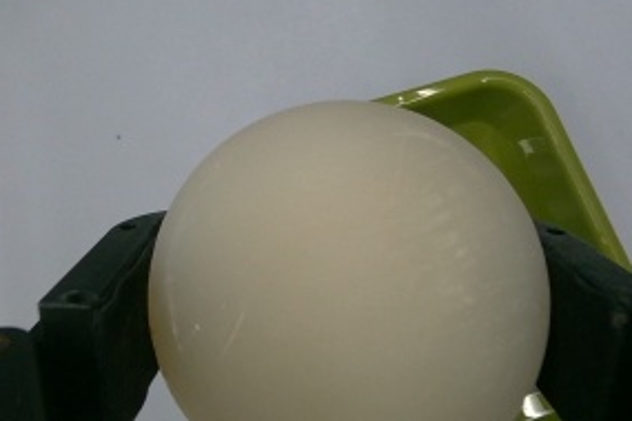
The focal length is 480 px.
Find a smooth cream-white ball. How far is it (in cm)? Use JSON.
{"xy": [349, 302], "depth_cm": 7.0}
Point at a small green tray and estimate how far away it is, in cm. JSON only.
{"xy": [491, 105], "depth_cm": 16.7}
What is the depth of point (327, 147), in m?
0.08
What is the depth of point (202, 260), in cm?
7.5
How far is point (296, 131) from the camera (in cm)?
7.8
